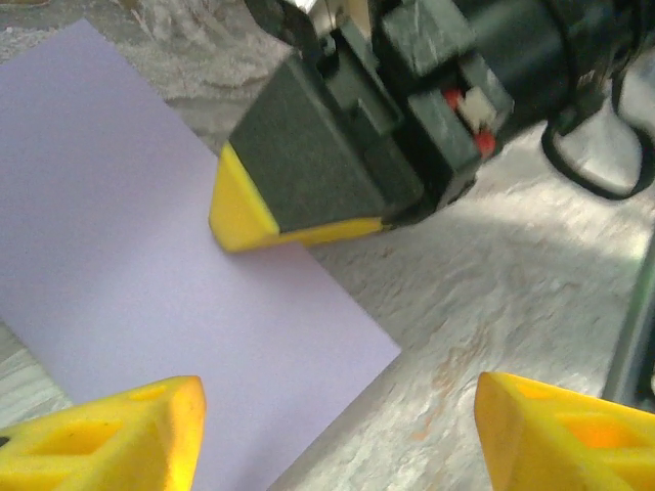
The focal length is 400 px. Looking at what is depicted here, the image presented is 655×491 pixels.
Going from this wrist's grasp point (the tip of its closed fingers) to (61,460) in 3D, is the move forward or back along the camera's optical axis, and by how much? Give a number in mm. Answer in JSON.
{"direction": "back", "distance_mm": 34}

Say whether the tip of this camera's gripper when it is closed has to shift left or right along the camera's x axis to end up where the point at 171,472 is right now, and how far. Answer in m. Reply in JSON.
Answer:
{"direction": "left", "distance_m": 0.033}

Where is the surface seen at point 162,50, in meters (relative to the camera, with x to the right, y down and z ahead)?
(-0.092, -0.106, 0.215)

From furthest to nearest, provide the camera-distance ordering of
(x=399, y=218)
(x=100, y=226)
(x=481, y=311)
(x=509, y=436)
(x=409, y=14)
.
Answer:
1. (x=481, y=311)
2. (x=100, y=226)
3. (x=399, y=218)
4. (x=409, y=14)
5. (x=509, y=436)

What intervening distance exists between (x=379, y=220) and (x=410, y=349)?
93mm

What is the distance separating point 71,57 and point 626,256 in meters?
0.368

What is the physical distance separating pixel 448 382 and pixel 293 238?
11.8 cm

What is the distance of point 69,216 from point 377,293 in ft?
0.468

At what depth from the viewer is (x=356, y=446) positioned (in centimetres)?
17.1

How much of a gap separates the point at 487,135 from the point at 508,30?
3.8 cm

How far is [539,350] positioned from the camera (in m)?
0.227

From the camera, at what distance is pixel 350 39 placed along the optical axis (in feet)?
0.415

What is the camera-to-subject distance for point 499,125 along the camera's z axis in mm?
109

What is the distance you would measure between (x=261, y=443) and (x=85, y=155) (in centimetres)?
14.4

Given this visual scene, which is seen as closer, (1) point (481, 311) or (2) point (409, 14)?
(2) point (409, 14)

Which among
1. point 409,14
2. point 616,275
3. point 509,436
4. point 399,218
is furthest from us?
point 616,275

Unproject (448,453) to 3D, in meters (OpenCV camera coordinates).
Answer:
(0.054, 0.096, 0.185)

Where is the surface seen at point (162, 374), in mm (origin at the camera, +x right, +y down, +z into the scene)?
(-66, 50, 155)

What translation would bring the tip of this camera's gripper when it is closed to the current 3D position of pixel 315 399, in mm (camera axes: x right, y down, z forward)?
(-8, 24, 62)

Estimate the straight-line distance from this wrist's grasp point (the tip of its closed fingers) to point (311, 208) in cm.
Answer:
5.6

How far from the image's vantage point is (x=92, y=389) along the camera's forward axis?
146 millimetres

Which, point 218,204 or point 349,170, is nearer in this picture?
point 349,170

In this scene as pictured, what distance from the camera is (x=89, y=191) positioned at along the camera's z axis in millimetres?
173

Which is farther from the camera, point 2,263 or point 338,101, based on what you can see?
point 2,263

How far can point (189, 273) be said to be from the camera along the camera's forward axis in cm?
17.0

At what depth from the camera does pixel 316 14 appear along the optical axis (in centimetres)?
15.5

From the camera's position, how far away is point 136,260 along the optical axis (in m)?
0.169
